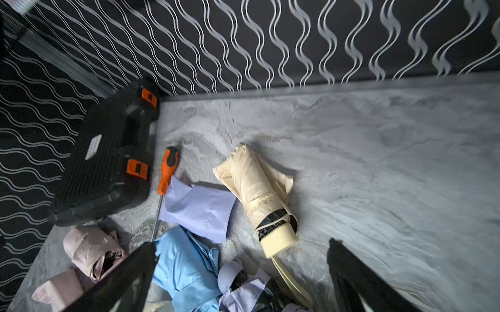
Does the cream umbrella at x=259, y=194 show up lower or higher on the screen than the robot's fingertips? In the 2D image, the cream umbrella at x=259, y=194 appears higher than the robot's fingertips.
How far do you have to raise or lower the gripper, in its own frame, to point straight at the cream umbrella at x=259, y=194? Shift 3.3 in down.
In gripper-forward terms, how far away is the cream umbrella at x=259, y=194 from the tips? 5.8 in in the pointing direction.
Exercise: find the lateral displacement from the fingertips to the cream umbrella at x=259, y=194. Maybe 1.0 in right.
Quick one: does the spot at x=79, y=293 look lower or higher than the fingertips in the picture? The spot at x=79, y=293 is lower in the picture.
